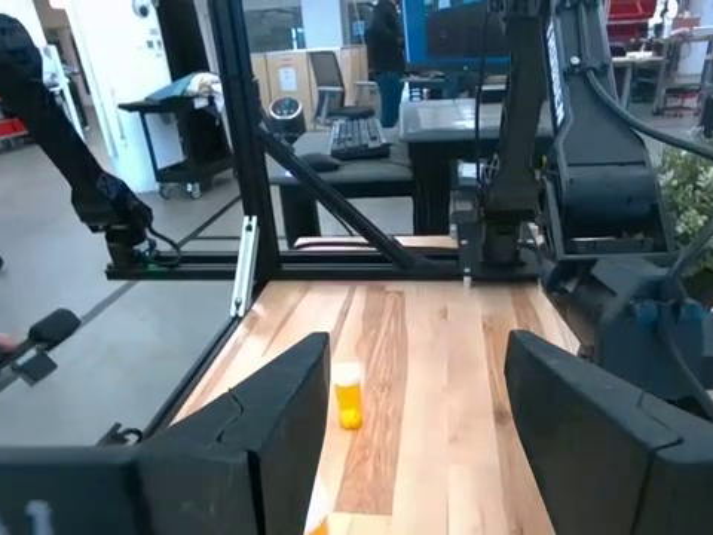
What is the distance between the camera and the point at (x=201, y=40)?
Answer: 3874 millimeters
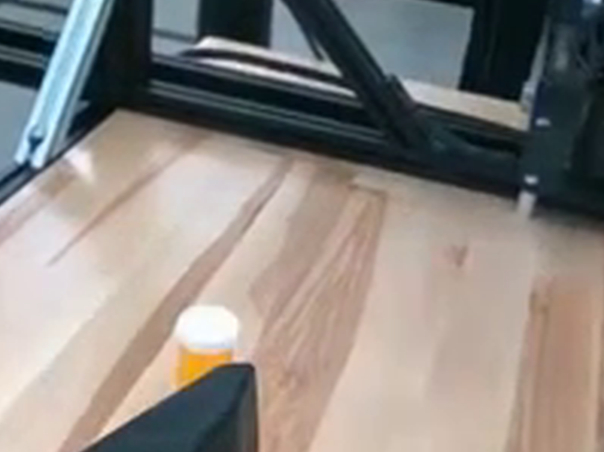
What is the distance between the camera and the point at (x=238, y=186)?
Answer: 658 millimeters
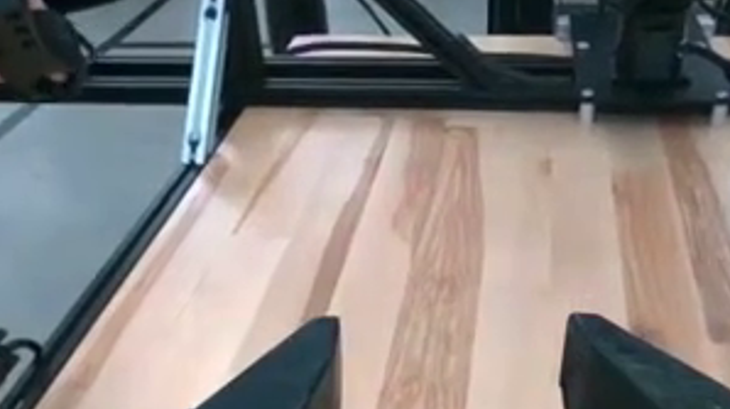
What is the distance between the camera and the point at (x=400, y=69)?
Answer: 747 millimeters
